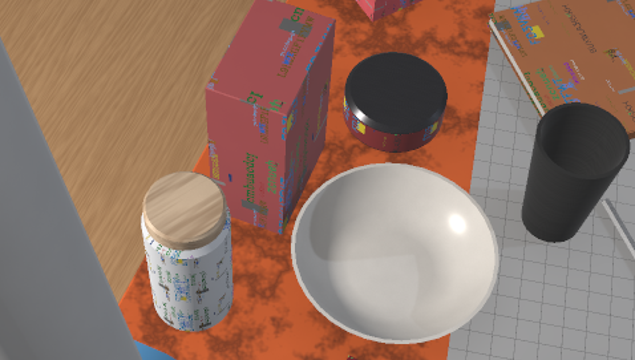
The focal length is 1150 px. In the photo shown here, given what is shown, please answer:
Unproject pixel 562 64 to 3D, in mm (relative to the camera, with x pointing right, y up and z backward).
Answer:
(212, 100, -998)

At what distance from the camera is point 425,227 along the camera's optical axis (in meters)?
0.909

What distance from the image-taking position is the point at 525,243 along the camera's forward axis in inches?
35.91

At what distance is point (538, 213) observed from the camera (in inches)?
34.86

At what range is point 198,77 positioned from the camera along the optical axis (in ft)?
6.757

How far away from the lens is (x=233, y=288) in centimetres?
87.8

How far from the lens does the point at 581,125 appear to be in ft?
2.854

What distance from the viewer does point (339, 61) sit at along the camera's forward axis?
3.299 feet

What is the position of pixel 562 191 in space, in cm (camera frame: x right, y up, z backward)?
(17.9, -0.9, -84.2)

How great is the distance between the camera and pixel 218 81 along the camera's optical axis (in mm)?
786

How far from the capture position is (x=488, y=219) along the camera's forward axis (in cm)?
88.2
